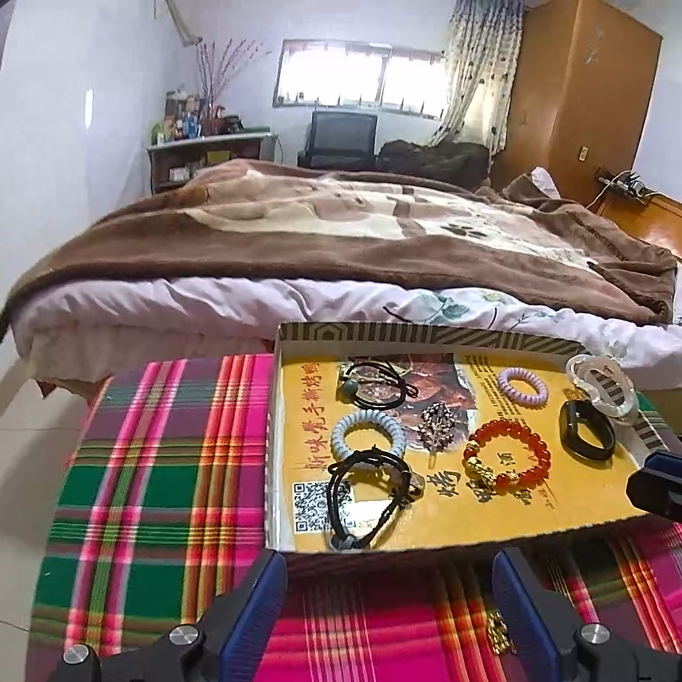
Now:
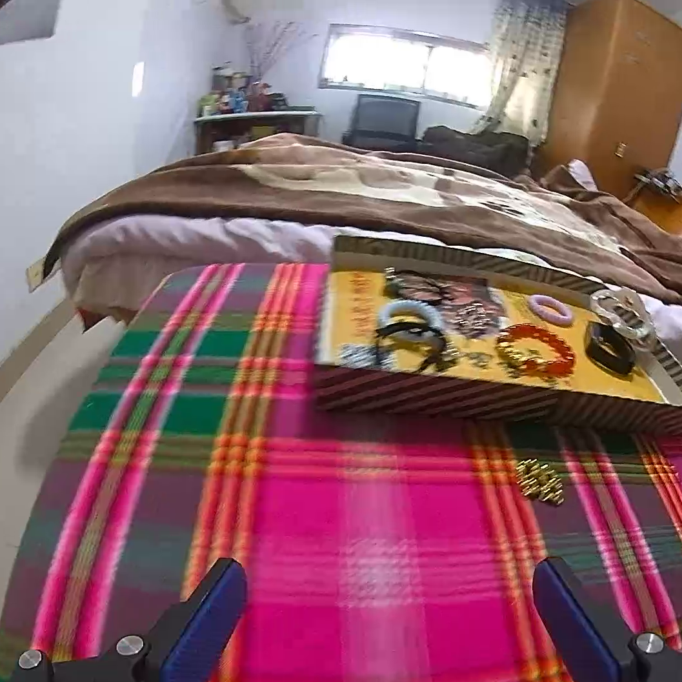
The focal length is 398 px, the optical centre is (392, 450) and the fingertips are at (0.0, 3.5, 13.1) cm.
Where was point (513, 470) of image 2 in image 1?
[482, 624]
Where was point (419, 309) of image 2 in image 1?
[379, 421]
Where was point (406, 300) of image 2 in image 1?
[364, 410]
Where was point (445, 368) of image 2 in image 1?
[409, 506]
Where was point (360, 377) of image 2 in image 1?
[320, 558]
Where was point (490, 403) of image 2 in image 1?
[456, 559]
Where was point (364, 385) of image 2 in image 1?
[325, 563]
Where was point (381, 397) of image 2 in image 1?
[341, 568]
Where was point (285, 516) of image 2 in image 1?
out of view
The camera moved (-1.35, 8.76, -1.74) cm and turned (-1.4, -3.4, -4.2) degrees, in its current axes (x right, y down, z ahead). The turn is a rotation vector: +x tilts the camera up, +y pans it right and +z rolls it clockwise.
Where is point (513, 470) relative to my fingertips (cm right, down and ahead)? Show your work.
Match in image 1: (482, 624)
Lens distortion: too large to triangulate
Depth ≈ 22.5 cm
Right of the camera ≈ 7.1 cm
Down from the camera ≈ 1.1 cm
From the fingertips = (right, down, depth) − fingertips = (7.1, 1.1, 22.5) − (0.0, 3.5, 13.1) = (7.1, -2.4, 9.4) cm
Between the fingers? no
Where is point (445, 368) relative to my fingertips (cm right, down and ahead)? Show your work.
Match in image 1: (409, 506)
Lens distortion: small
Without the rotation = (409, 506) rotated by (1.4, 3.4, 4.2) degrees = (429, 498)
Shift in y = 498 − 368 = 130 px
Pixels from centre = 498 − 450 = 48 px
Depth = (focal length × move down − pixels from centre × move ahead) / shift = (398 × 8.76 − 48 × (-1.74)) / 130 = (3486.48 − (-83.52)) / 130 = 3570 / 130 = 27.5 cm
Right of the camera = (x − centre x) × depth / focal length = (445 − 392) × 27.5 / 398 = 3.7 cm
Down from the camera = (y − centre y) × depth / focal length = (368 − 450) × 27.5 / 398 = -5.7 cm
From the fingertips = (right, down, depth) − fingertips = (3.7, -5.7, 27.5) − (0.0, 3.5, 13.1) = (3.7, -9.2, 14.4) cm
Between the fingers? no
